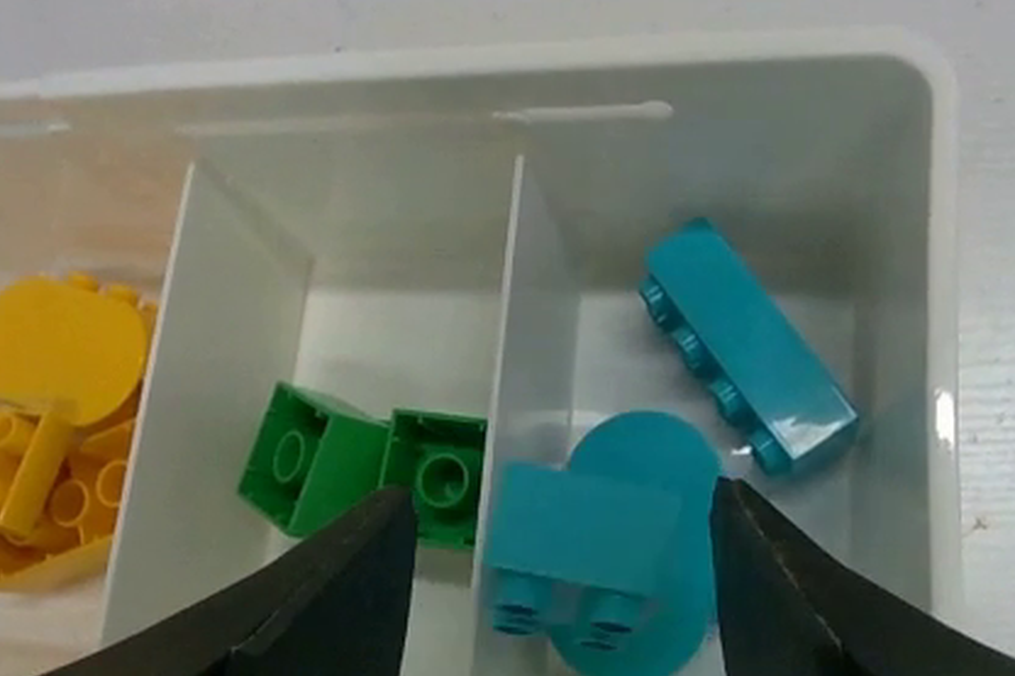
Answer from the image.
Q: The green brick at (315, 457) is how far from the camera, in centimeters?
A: 22.8cm, roughly.
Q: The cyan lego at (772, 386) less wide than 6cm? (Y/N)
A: Y
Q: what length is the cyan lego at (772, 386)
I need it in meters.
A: Best guess, 0.066m.
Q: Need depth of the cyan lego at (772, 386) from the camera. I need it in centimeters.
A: Its depth is about 22.3cm.
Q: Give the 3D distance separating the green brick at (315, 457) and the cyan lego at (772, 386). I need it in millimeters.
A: The distance is about 108mm.
